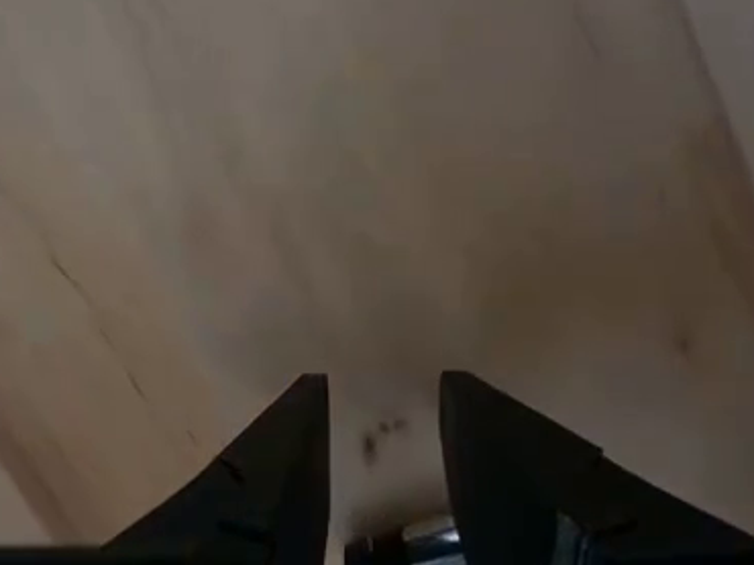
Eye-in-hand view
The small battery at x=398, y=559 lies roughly 3 cm from the fingertips.
